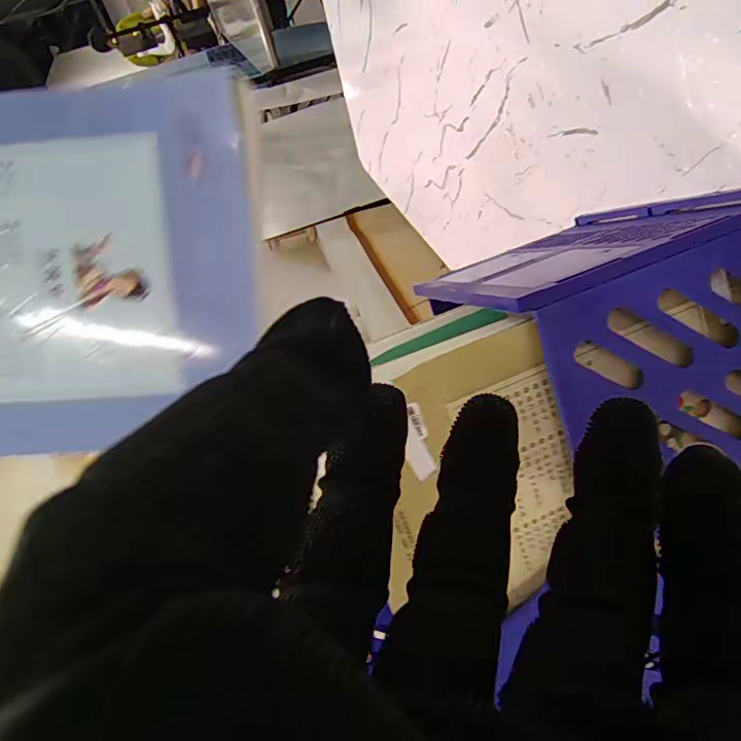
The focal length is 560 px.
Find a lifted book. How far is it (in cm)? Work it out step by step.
Position in the image: (28, 279)
Edge pixels: (19, 92), (38, 453)
Apparent size = √((38 − 19)² + (453 − 92)²) = 361 px
Actual size ≈ 14.5 cm
Distance = focal length × actual size ÷ apparent size = 560 × 14.5 ÷ 361 = 22.5 cm
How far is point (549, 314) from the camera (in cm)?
22.1
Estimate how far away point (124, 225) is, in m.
0.225
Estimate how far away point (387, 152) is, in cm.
78.4
